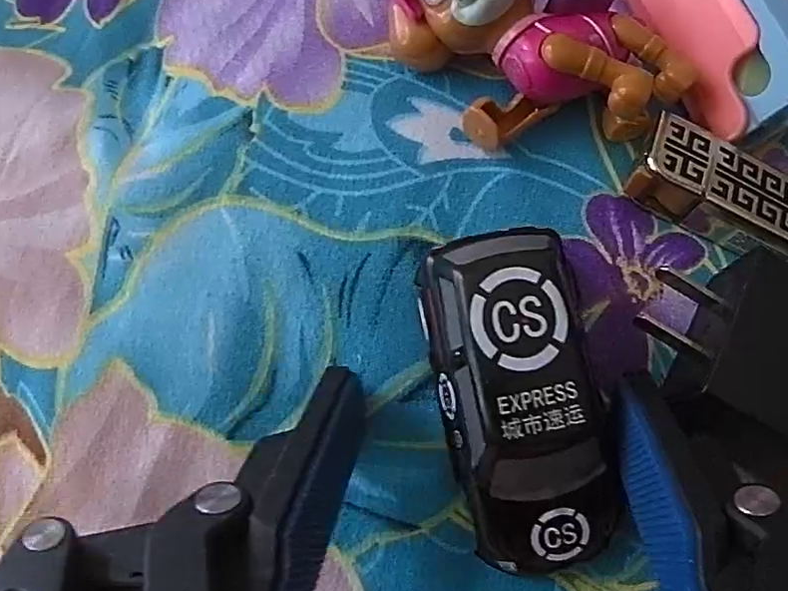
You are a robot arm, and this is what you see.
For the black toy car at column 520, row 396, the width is 3.0 centimeters.
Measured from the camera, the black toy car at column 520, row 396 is 10.8 centimeters away.
